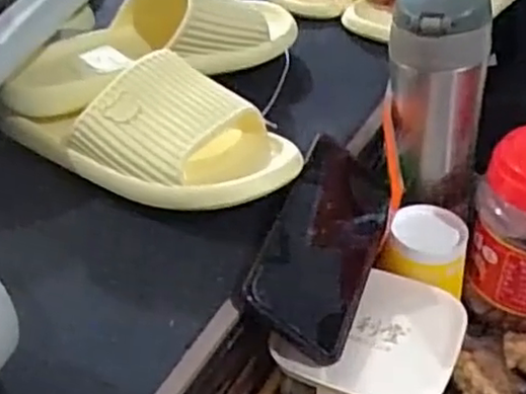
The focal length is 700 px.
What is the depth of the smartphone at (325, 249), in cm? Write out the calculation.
Edges: (366, 165), (283, 337)
Actual span across the line of sight ≈ 12.8 cm
Apparent span = √((366 − 283)² + (337 − 165)²) = 191 px
Depth = focal length × actual span ÷ apparent span = 700 × 12.8 ÷ 191 = 46.9 cm
